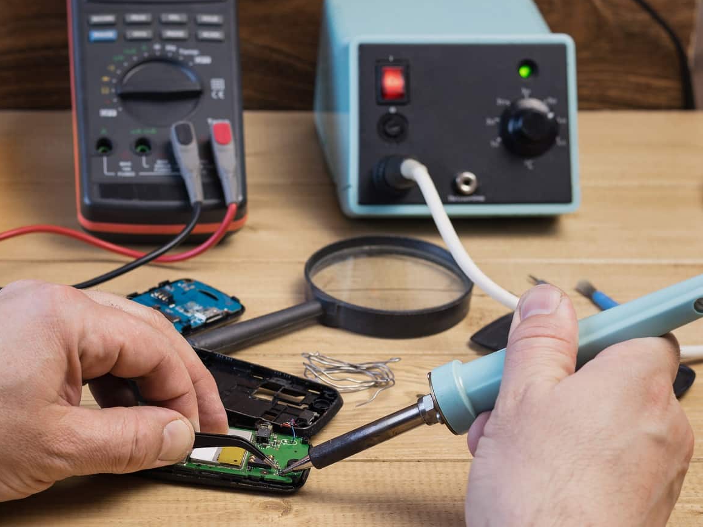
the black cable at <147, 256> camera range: 71.0 cm
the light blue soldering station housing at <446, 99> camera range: 75.4 cm
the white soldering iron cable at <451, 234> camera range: 70.0 cm
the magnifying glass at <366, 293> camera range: 68.9 cm
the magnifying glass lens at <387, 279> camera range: 70.3 cm
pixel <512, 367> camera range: 52.8 cm
